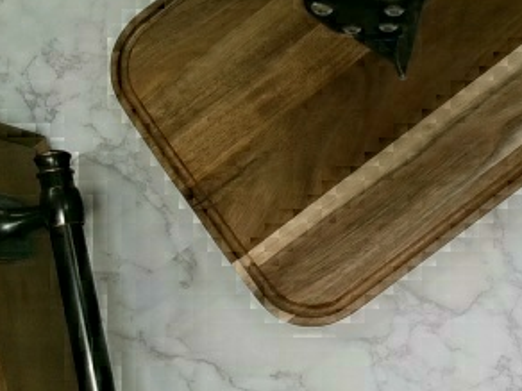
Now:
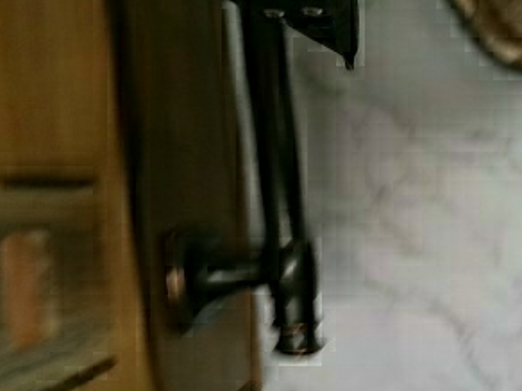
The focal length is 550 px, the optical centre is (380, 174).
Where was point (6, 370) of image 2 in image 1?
out of view
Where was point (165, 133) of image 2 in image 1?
out of view
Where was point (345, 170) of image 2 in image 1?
out of view
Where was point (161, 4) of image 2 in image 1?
[15, 350]
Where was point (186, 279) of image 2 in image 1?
out of view
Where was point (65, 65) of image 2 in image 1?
out of view
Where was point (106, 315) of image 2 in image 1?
out of view
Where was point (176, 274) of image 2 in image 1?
out of view
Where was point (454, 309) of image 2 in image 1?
out of view
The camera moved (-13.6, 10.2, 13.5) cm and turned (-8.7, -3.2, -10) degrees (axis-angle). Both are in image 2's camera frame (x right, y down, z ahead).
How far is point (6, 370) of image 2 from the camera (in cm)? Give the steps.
In image 1: out of view, so can't triangulate
Depth: about 17.2 cm
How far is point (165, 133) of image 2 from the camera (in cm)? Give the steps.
In image 1: out of view, so can't triangulate
Depth: about 26.1 cm
